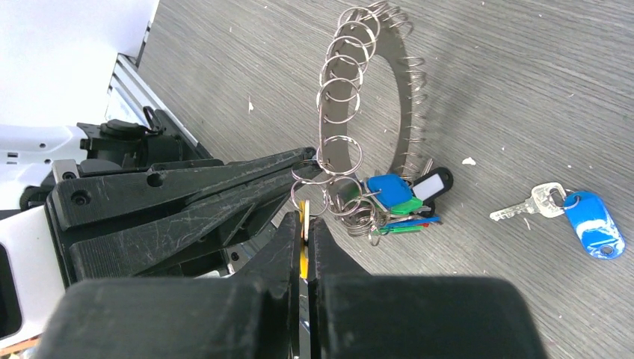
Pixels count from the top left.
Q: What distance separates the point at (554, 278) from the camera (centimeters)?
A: 23.8
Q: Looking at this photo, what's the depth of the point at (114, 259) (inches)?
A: 5.6
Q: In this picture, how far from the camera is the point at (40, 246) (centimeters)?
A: 14.6
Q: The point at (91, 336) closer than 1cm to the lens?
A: no
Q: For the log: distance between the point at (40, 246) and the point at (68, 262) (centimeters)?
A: 1.7
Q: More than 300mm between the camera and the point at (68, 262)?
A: no
